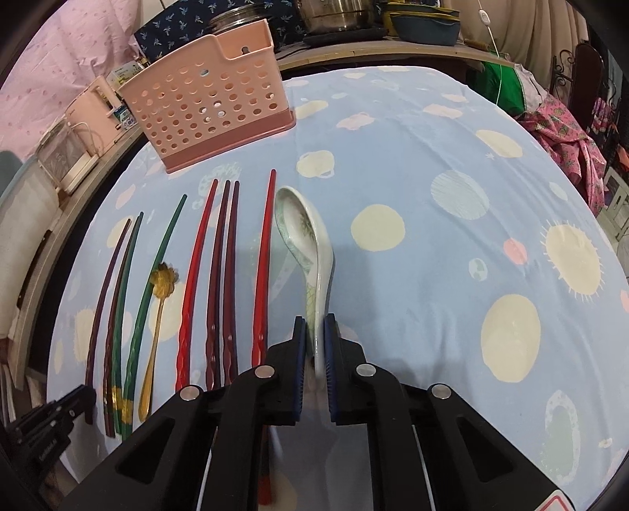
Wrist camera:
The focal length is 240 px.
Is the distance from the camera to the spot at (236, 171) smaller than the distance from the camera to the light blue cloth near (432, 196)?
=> nope
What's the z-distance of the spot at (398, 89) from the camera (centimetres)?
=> 27.5 centimetres
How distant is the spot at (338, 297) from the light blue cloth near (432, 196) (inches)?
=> 3.9 inches
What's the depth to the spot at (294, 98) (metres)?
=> 0.314 metres
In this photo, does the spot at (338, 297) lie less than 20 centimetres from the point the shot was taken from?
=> yep
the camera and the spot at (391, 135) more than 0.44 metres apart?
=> nope
